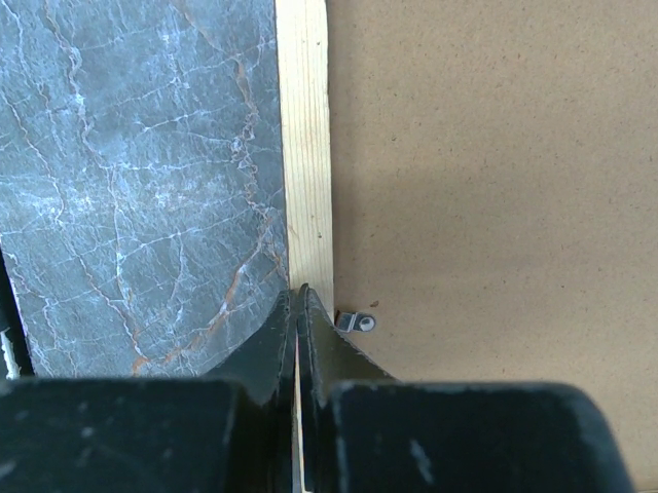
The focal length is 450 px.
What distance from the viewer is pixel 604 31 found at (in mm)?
149

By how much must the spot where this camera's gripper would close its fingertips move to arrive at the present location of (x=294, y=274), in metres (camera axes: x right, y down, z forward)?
(-0.002, -0.008, 0.004)

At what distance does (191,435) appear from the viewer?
31 millimetres

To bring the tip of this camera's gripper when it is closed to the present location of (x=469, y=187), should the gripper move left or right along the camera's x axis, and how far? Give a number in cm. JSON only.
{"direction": "right", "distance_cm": 6.0}

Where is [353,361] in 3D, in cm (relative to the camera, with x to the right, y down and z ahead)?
(0.5, 2.2, 8.6)

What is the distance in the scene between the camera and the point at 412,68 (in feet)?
0.477

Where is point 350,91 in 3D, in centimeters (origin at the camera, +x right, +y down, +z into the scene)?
(0.7, -5.0, 14.5)

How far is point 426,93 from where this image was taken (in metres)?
0.148

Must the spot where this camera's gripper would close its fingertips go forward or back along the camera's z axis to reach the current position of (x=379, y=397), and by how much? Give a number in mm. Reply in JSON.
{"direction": "back", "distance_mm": 115}

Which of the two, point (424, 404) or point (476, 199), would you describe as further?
point (476, 199)

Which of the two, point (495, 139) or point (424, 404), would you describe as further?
point (495, 139)

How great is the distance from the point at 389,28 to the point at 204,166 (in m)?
0.076

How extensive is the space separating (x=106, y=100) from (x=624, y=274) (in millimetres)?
200

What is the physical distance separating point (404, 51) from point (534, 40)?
4.2 centimetres

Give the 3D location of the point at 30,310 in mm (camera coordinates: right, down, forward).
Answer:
(-114, 24, 162)

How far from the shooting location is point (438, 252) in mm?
166

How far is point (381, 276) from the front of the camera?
0.545ft

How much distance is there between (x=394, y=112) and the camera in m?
0.149

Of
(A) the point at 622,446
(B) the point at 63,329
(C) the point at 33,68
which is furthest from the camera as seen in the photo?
(A) the point at 622,446

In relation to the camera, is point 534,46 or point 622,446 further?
point 622,446

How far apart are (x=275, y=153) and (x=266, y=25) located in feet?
0.135

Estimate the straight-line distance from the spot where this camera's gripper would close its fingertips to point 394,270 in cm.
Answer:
3.9

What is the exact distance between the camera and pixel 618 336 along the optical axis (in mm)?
186

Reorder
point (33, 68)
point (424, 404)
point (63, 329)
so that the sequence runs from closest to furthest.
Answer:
point (424, 404)
point (33, 68)
point (63, 329)

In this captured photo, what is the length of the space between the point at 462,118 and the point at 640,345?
124 mm

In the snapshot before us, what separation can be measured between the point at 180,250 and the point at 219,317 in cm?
3.1

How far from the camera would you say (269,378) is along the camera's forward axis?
0.076 metres
